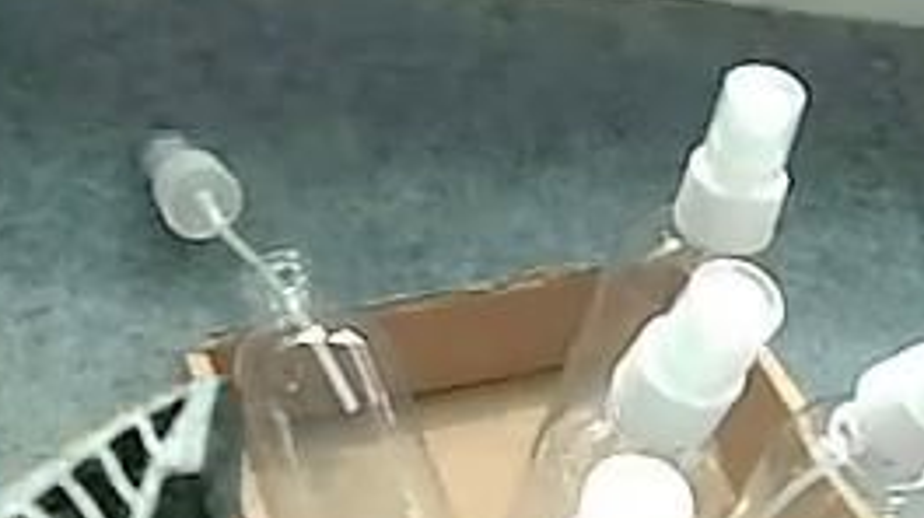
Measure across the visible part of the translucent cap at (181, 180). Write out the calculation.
Physical size ~ 3.3 cm
Endpoints: (148, 146), (227, 226)
Apparent size = sqrt((227 - 148)**2 + (226 - 146)**2) = 112 px
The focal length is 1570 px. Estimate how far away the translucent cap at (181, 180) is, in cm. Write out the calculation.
Depth = focal length * physical size / apparent size = 1570 * 3.3 / 112 = 46.3 cm
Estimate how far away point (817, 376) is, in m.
0.466
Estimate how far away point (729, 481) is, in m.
0.431
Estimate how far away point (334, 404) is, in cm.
37.4
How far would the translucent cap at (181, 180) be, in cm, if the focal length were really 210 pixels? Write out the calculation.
Depth = focal length * physical size / apparent size = 210 * 3.3 / 112 = 6.2 cm
